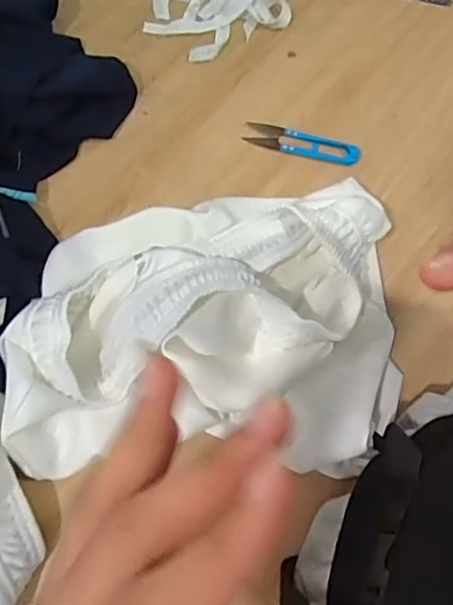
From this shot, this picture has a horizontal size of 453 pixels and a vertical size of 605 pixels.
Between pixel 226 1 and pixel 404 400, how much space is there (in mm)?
479

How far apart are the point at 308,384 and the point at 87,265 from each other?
8.48 inches

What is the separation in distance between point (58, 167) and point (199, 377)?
0.276m

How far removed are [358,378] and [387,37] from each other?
413 millimetres

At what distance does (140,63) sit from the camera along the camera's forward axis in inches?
24.79

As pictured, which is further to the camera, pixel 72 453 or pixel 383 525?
pixel 72 453

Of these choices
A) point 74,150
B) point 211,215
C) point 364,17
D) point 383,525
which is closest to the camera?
point 383,525

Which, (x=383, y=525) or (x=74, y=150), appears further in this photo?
(x=74, y=150)

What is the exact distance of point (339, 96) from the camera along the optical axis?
2.058 ft

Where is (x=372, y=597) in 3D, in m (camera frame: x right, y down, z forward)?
(0.089, 0.179, 0.378)

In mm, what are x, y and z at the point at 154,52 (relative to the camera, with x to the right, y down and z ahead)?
(-82, -283, 637)

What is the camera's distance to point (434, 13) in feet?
2.208

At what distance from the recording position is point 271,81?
629 millimetres

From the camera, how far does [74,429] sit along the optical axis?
18.60 inches

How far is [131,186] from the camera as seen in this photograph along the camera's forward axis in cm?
58.7

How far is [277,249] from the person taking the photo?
490mm

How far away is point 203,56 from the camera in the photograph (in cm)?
62.4

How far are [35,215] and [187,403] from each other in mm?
234

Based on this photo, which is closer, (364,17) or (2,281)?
(2,281)

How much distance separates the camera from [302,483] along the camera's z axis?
1.636ft

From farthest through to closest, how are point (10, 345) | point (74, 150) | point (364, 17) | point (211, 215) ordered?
1. point (364, 17)
2. point (74, 150)
3. point (211, 215)
4. point (10, 345)

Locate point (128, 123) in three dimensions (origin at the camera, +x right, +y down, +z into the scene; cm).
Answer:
(-10.4, -19.0, 60.1)

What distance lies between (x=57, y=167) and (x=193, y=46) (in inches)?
8.37
